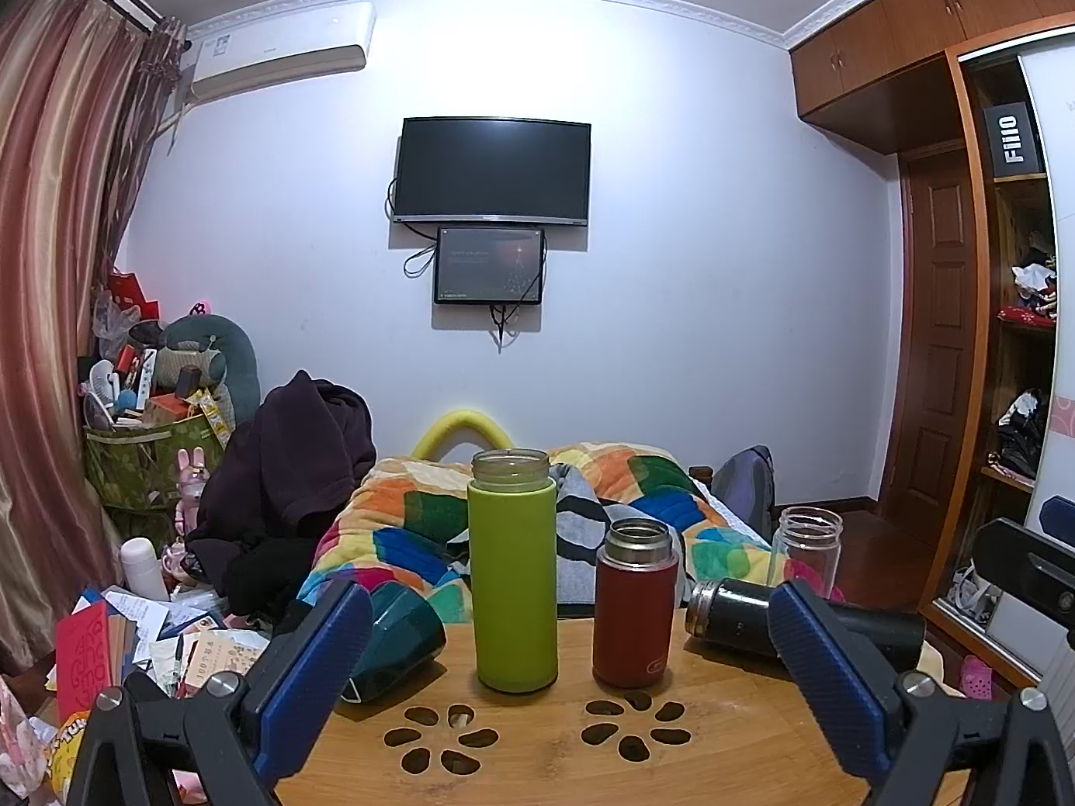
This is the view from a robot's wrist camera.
(1) Jaw opening for the shorter red cup at (638, 563)?
Solution: Probably around 5.8 cm.
(2) For this photo, is the shorter red cup at (638, 563) or the colourful quilt at (397, 528) closer to the camera?
Solution: The nearer one is the shorter red cup.
(3) Any idea how far the shorter red cup at (638, 563) is from the colourful quilt at (397, 528)?
Solution: That's roughly 60.7 cm.
(4) How far is the tall lime-green cup at (513, 493) from me, looking through this camera?
Solution: Looks like 30.0 cm.
